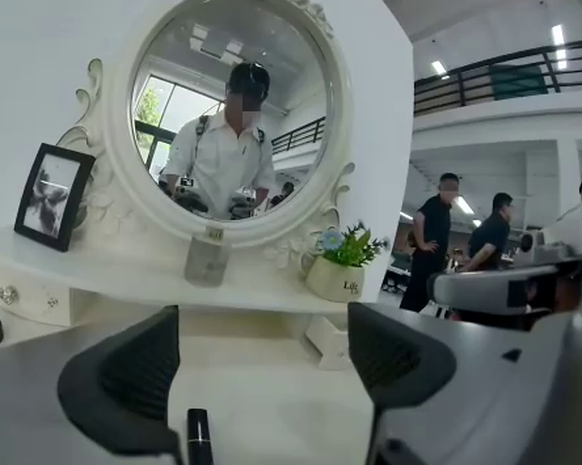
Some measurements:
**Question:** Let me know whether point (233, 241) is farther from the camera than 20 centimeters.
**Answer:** yes

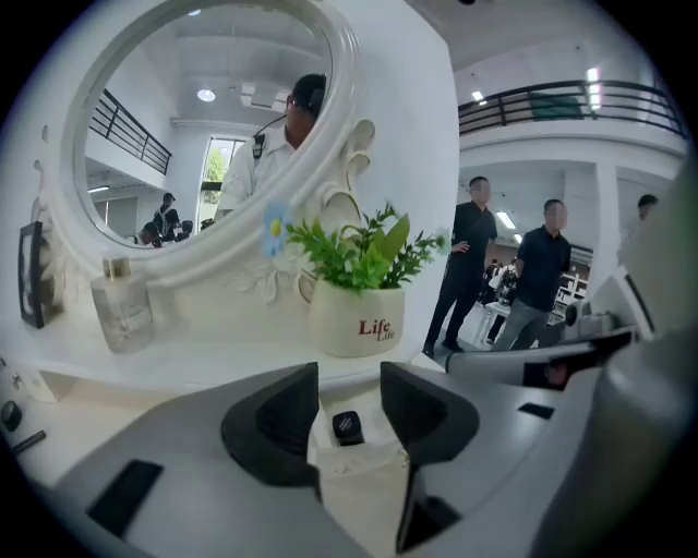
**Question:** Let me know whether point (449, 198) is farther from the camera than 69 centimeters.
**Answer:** no

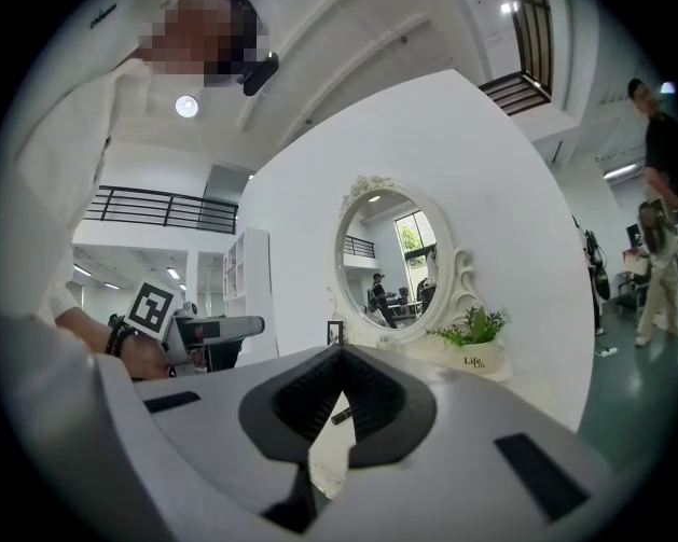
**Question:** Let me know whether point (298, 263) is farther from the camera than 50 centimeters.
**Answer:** yes

